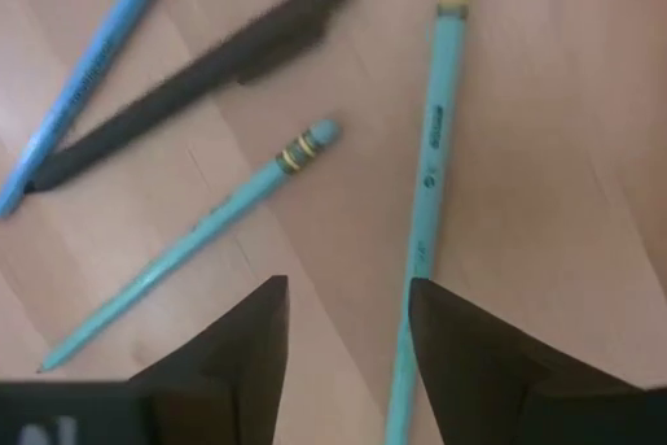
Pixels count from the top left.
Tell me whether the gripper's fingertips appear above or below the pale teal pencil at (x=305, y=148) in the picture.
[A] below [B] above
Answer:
[A] below
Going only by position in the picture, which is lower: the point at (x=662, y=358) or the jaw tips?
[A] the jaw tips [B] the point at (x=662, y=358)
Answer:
[B] the point at (x=662, y=358)
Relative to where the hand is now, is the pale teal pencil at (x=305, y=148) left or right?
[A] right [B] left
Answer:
[B] left
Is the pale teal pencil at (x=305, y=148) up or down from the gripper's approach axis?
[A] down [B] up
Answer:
[B] up
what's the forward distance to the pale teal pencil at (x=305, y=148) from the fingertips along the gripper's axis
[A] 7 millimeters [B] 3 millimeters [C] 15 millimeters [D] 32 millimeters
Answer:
[D] 32 millimeters
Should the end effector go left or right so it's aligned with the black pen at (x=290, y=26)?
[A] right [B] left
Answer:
[B] left
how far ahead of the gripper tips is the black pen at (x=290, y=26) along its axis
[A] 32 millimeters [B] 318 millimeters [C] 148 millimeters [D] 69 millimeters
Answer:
[A] 32 millimeters
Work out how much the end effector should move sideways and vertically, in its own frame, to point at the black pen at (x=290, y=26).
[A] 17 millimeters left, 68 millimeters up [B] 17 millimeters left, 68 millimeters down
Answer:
[A] 17 millimeters left, 68 millimeters up
